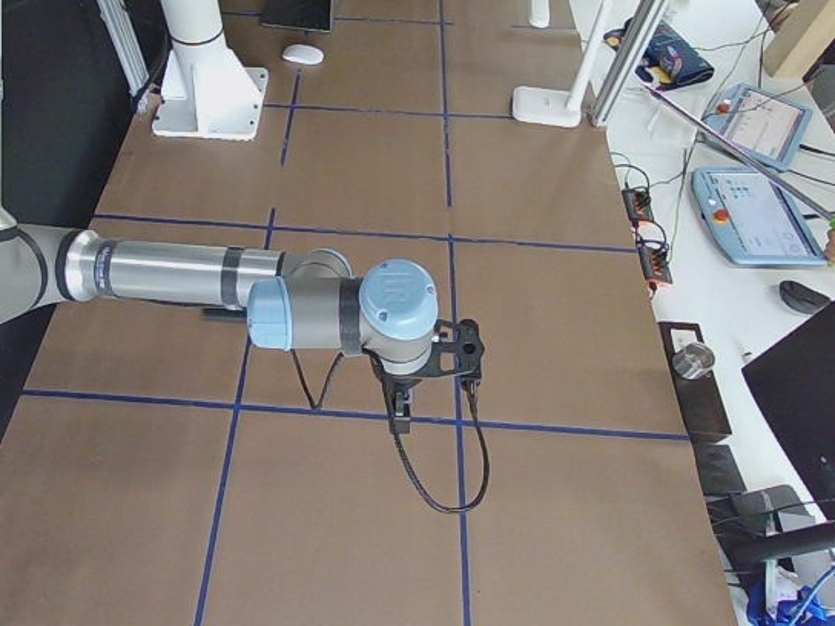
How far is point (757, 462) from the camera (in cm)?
106.7
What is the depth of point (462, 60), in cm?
159.7
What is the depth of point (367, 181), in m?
1.340
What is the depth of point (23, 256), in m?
0.661
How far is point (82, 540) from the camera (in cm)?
90.1
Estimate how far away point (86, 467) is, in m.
0.965
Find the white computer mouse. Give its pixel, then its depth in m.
(301, 54), 1.577 m
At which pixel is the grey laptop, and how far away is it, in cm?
(303, 2), 174.7 cm
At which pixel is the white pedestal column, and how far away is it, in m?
(207, 91), 1.378 m
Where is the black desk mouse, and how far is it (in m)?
(805, 299), 1.246 m
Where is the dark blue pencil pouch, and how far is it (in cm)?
(669, 59), 172.0 cm
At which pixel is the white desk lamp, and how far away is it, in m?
(534, 105), 1.456 m
